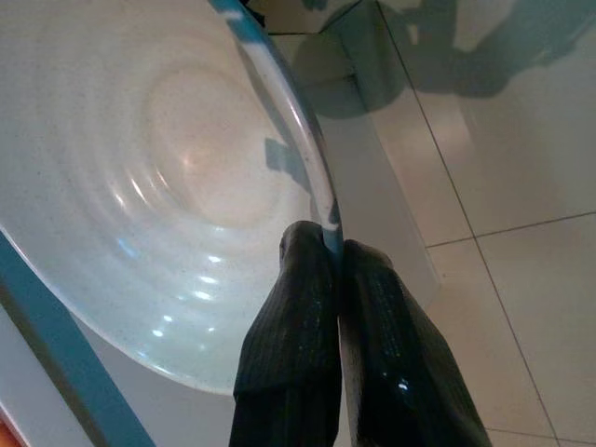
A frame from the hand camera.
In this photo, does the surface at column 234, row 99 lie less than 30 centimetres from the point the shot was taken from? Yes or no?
yes
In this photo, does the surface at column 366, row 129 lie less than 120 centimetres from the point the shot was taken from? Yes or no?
yes
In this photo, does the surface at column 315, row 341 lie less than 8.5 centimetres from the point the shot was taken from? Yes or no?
yes
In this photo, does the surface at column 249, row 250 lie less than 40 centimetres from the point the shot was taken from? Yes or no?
yes
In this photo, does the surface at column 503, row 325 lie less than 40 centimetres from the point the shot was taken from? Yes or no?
no
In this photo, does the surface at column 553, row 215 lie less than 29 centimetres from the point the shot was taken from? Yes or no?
no
